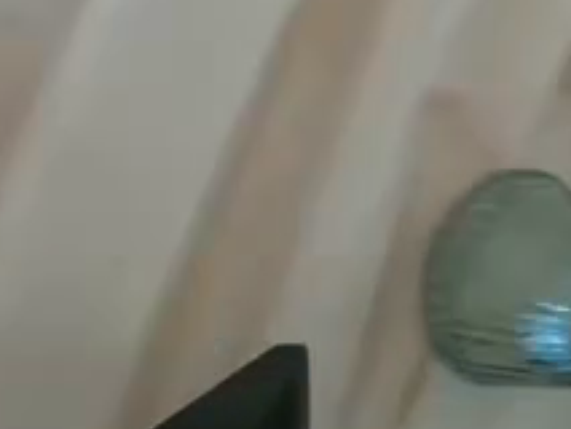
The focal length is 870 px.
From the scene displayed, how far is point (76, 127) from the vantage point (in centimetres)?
20.5

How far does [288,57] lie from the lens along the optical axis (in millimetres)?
226

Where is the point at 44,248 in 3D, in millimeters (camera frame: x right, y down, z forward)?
(-55, 8, 208)

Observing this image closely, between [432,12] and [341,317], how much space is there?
9.1 cm

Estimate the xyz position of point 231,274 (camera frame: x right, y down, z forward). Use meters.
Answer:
(-0.013, 0.016, 0.232)

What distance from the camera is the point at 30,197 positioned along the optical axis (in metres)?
0.204

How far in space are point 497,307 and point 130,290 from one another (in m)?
0.103

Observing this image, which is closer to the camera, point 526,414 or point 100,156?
point 100,156

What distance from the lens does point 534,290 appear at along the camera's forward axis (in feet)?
0.792

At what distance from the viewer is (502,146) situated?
10.43 inches

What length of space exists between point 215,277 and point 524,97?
0.367 feet

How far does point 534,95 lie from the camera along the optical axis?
0.267 m

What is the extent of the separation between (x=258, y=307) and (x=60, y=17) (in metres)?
0.089

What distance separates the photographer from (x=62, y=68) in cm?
20.1

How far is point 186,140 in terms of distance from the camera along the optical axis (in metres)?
0.218

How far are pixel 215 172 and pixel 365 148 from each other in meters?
0.045

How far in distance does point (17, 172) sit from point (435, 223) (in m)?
0.120

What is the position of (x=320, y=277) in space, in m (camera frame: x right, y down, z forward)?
(0.010, 0.018, 0.245)

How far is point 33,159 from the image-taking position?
20.3cm
